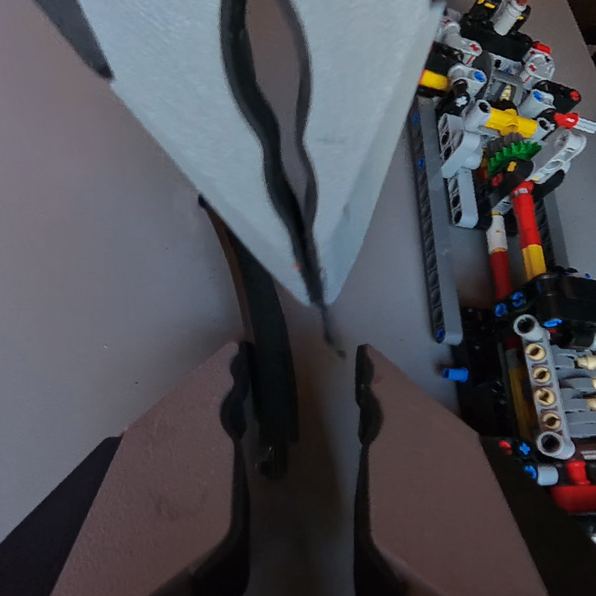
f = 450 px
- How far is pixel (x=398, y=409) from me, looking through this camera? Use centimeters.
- Pixel (x=398, y=409) sits about 9.8 cm away.
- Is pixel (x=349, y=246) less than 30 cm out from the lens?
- Yes
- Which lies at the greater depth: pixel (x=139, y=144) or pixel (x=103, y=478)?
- Probably pixel (x=139, y=144).
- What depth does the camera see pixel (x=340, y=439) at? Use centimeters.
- Close to 15.1 cm.
